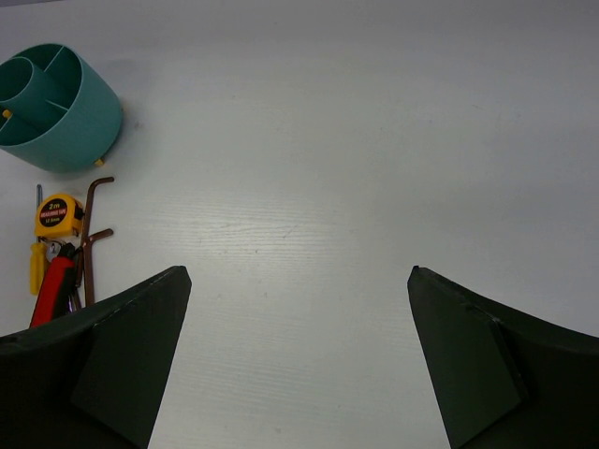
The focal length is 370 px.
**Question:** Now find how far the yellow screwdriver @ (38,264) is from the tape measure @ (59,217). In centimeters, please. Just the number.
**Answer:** 6.3

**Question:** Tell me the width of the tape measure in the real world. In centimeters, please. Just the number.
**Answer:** 5.8

